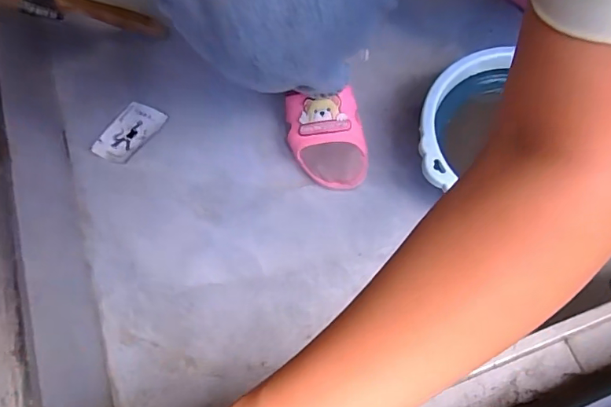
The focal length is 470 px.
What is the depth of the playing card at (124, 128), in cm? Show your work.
Endpoints: (102, 158), (153, 108)
Physical span ≈ 8.8 cm
Span in the image = √((153 - 102)² + (158 - 108)²) = 71 px
Depth = focal length × physical span / span in the image = 470 × 8.8 / 71 = 58.3 cm
